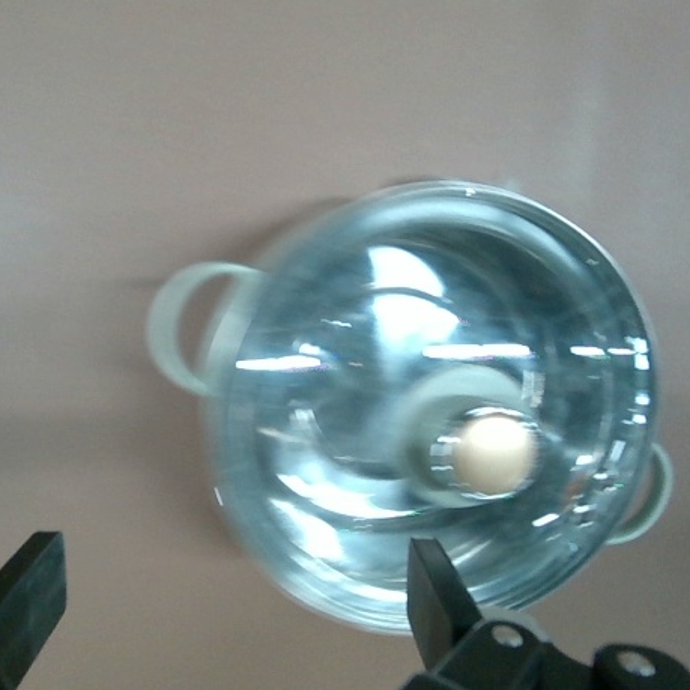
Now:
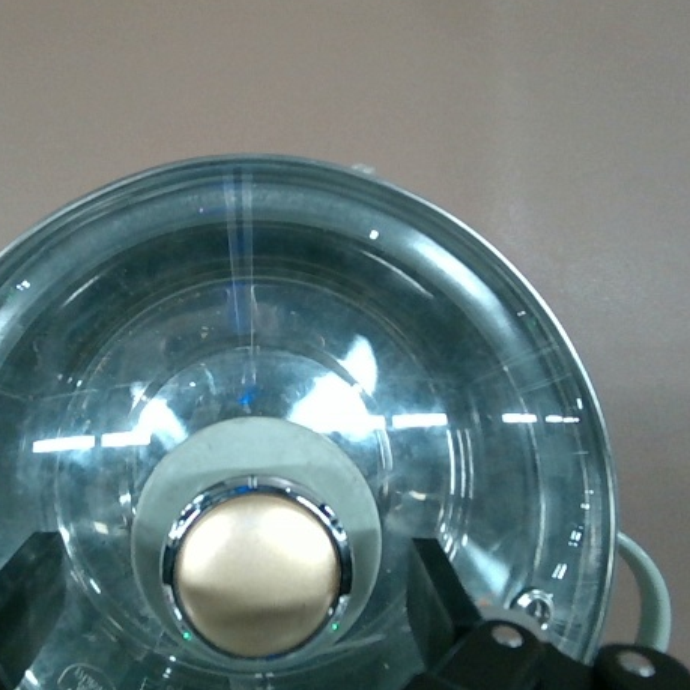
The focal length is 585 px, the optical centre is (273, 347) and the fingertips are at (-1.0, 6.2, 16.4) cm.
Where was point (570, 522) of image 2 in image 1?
[621, 427]
